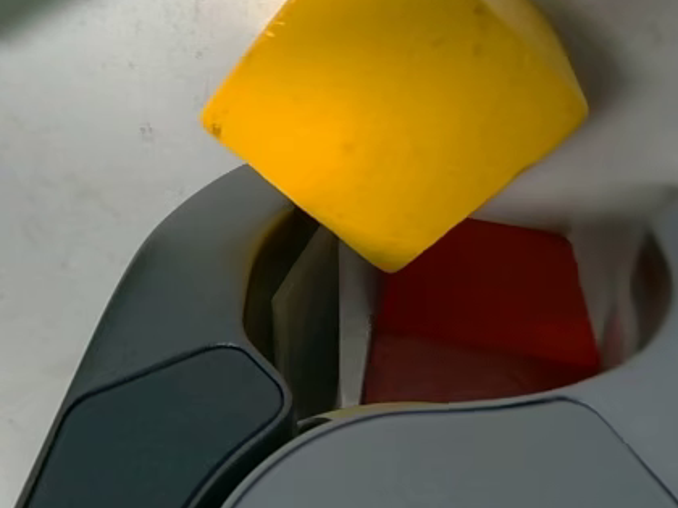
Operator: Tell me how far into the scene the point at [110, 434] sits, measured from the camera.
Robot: 6.8 centimeters
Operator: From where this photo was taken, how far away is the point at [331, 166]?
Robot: 8.7 centimeters
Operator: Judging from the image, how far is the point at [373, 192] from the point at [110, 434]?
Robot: 4.6 centimeters
